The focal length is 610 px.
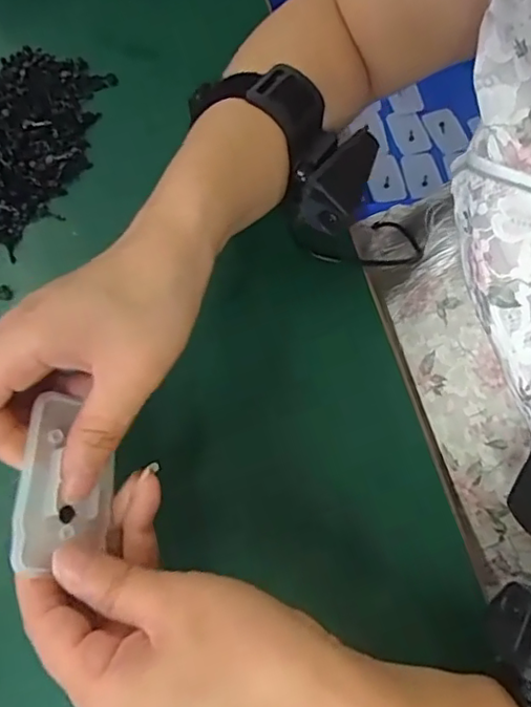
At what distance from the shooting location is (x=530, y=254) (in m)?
0.251

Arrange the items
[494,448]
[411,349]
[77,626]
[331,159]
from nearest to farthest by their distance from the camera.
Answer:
1. [77,626]
2. [331,159]
3. [494,448]
4. [411,349]

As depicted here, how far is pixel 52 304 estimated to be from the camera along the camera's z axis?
0.225m

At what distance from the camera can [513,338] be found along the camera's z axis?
260mm

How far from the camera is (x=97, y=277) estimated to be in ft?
0.767

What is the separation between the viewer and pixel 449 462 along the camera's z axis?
14.30 inches

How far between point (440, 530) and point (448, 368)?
9.5 centimetres

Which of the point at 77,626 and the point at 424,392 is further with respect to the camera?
the point at 424,392

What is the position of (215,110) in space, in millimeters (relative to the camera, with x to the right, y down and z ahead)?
(-25, -121, 291)

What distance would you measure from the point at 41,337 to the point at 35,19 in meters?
0.313

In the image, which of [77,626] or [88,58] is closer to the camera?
[77,626]

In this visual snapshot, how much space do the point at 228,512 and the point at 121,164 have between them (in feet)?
0.755

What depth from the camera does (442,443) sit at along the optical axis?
365 mm

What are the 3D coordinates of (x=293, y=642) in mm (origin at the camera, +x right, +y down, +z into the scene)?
(9, 95, 209)

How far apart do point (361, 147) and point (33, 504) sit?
23.9cm

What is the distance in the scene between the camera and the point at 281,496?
1.063ft

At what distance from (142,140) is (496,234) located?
249 mm

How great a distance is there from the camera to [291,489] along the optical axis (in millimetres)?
326

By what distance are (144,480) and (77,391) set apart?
0.048 metres

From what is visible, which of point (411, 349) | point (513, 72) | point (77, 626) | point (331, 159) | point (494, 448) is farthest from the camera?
point (411, 349)

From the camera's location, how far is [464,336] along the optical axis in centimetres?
35.3

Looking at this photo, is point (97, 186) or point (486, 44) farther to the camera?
point (97, 186)

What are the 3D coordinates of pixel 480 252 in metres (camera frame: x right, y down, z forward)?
(0.094, -0.045, 0.262)
